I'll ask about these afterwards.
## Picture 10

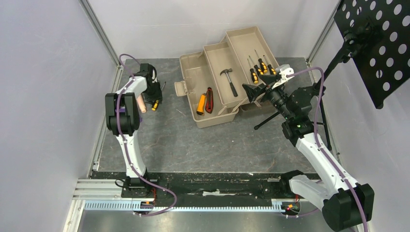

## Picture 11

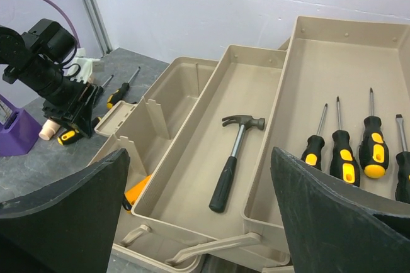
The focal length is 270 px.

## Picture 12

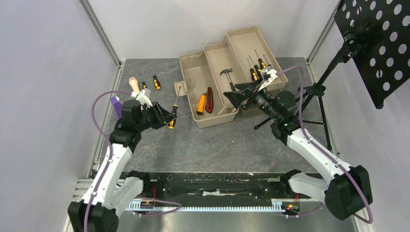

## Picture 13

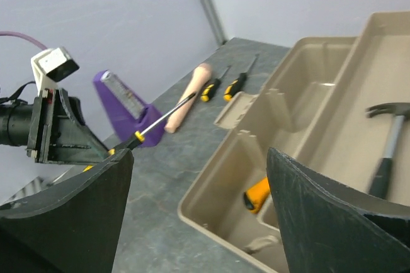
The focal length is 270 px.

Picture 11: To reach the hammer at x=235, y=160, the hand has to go right.
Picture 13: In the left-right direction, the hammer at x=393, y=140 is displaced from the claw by 20.9 cm right.
